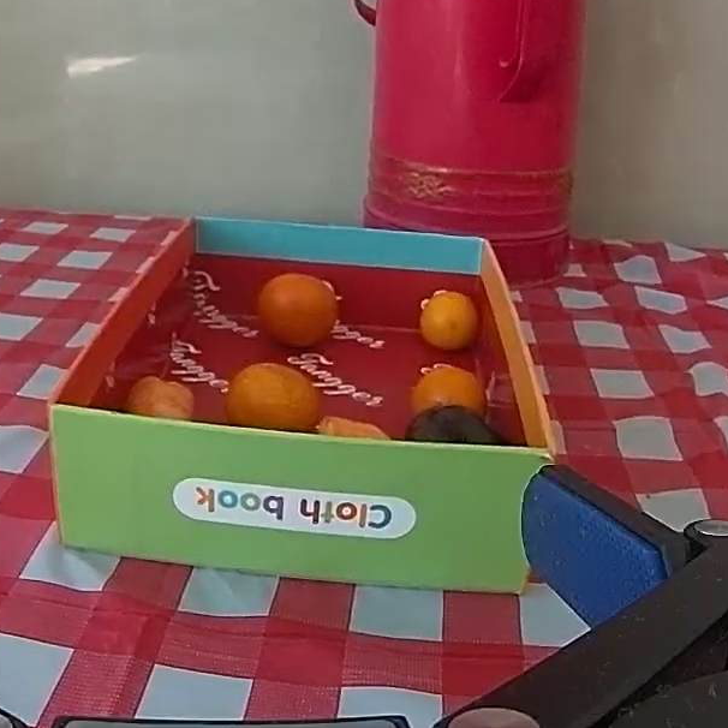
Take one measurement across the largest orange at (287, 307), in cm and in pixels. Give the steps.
Physical size ≈ 4.4 cm
Opposite edges: (256, 299), (336, 322)
Apparent size = √((336 − 256)² + (322 − 299)²) = 83 px
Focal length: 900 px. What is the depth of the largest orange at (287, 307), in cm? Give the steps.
Depth = focal length × physical size / apparent size = 900 × 4.4 / 83 = 47.7 cm
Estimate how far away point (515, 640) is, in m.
0.257
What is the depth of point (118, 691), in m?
0.238
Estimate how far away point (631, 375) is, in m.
0.444
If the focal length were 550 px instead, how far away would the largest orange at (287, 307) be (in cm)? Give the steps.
Depth = focal length × physical size / apparent size = 550 × 4.4 / 83 = 29.2 cm
